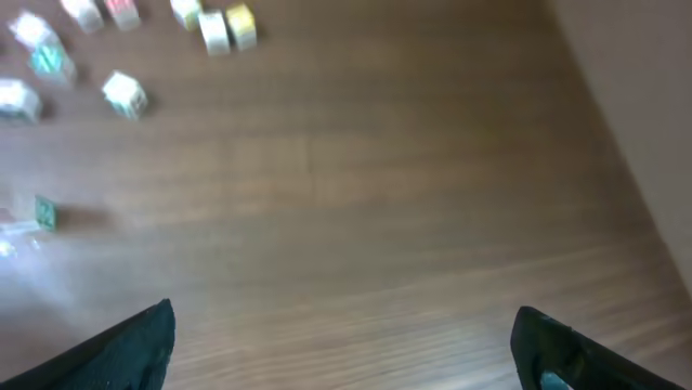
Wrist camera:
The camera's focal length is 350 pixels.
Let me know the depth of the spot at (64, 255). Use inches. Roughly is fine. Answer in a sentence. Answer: In camera coordinates, the spot at (64, 255) has a depth of 15 in.
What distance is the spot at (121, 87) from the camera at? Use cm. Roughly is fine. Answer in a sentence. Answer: The spot at (121, 87) is at a depth of 42 cm.
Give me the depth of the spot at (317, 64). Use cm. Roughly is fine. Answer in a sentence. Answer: The camera is separated from the spot at (317, 64) by 51 cm.
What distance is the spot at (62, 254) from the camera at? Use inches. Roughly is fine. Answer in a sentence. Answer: The distance from the camera to the spot at (62, 254) is 15 in.
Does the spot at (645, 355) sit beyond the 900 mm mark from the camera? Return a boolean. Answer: false
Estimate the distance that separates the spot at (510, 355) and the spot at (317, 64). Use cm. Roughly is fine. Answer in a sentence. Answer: distance from the spot at (510, 355) to the spot at (317, 64) is roughly 46 cm
